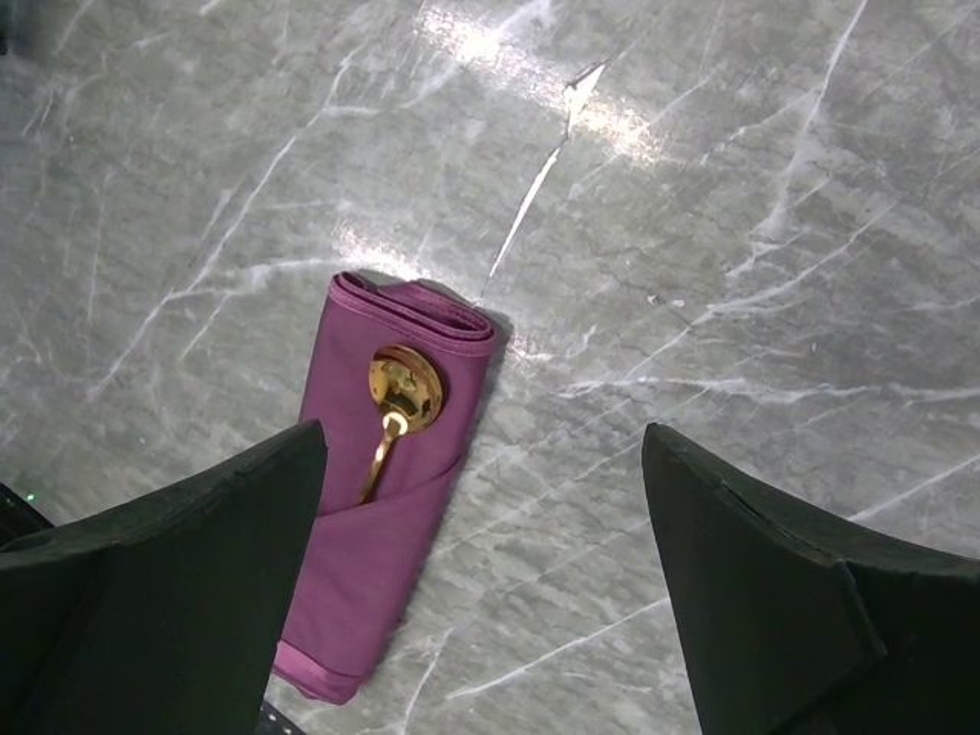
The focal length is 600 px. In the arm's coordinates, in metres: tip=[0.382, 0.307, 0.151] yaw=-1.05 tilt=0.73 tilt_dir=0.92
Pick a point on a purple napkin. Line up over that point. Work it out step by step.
Purple napkin: pixel (365, 552)
Spot straight below the gripper: (590, 346)
Gap right in the picture ≈ -0.113 m
Gap up in the picture ≈ -0.114 m
Picture right, in the arm's axes = (cos(yaw), sin(yaw)) = (cos(-1.05), sin(-1.05)) = (0.498, -0.867)
Picture up, in the arm's axes = (-sin(yaw), cos(yaw)) = (0.867, 0.498)
Move = gap right × picture right + gap up × picture up = -0.113 × (0.498, -0.867) + (-0.114) × (0.867, 0.498) = (-0.155, 0.041) m
New position = tip + move = (0.382, 0.307) + (-0.155, 0.041) = (0.227, 0.348) m
Distance to move = √((-0.155)² + 0.041²) = 0.160 m
Lined up before the move (within 0.02 m)? 0.160 ≥ 0.02, so no
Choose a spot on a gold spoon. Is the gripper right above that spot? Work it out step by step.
Gold spoon: pixel (406, 389)
Spot straight below the gripper: (590, 346)
Gap right in the picture ≈ -0.080 m
Gap up in the picture ≈ -0.021 m
Picture right, in the arm's axes = (cos(yaw), sin(yaw)) = (cos(-1.05), sin(-1.05)) = (0.498, -0.867)
Picture up, in the arm's axes = (-sin(yaw), cos(yaw)) = (0.867, 0.498)
Move = gap right × picture right + gap up × picture up = -0.080 × (0.498, -0.867) + (-0.021) × (0.867, 0.498) = (-0.058, 0.059) m
New position = tip + move = (0.382, 0.307) + (-0.058, 0.059) = (0.324, 0.366) m
Distance to move = √((-0.058)² + 0.059²) = 0.083 m
Lined up (within 0.02 m)? 0.083 ≥ 0.02, so no
